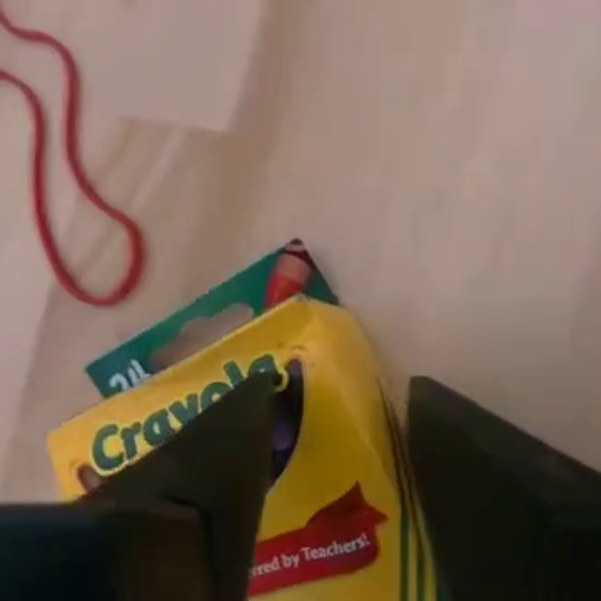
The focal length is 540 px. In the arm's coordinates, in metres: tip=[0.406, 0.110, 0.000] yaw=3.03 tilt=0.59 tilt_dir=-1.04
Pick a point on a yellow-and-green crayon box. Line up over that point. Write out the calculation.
Yellow-and-green crayon box: pixel (341, 550)
Spot straight below the gripper: (349, 395)
Error right in the picture ≈ 0.002 m
Error up in the picture ≈ -0.026 m
Picture right, in the arm's axes = (cos(yaw), sin(yaw)) = (cos(3.03), sin(3.03)) = (-0.994, 0.111)
Picture up, in the arm's axes = (-sin(yaw), cos(yaw)) = (-0.111, -0.994)
Move = error right · picture right + error up · picture up = 0.002 · (-0.994, 0.111) + (-0.026) · (-0.111, -0.994) = (0.001, 0.026) m
New position = tip + move = (0.406, 0.110) + (0.001, 0.026) = (0.407, 0.136) m
Distance to move = √(0.001² + 0.026²) = 0.026 m
Lined up before moving (within 0.02 m)? 0.026 ≥ 0.02, so no
